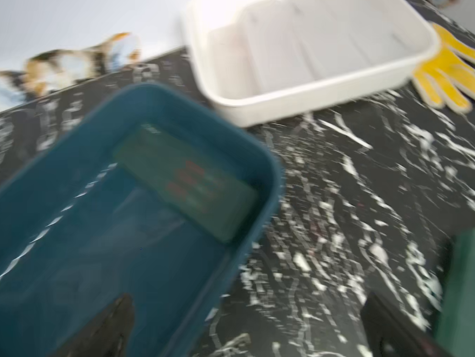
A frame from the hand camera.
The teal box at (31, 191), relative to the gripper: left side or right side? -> Left!
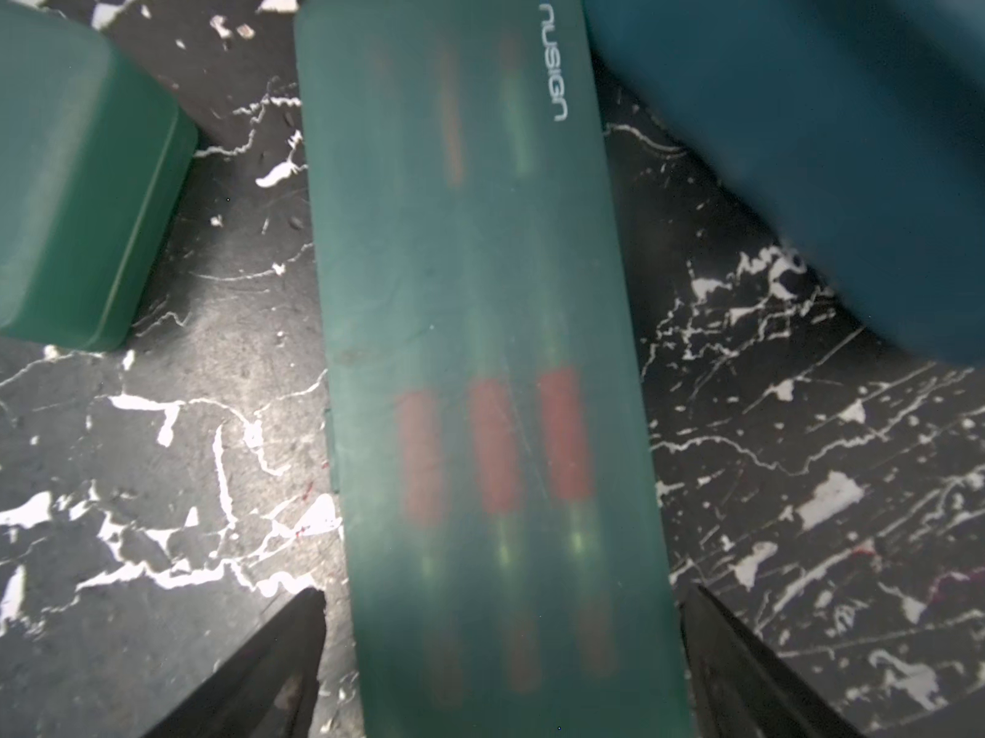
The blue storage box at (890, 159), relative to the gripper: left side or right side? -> Right!
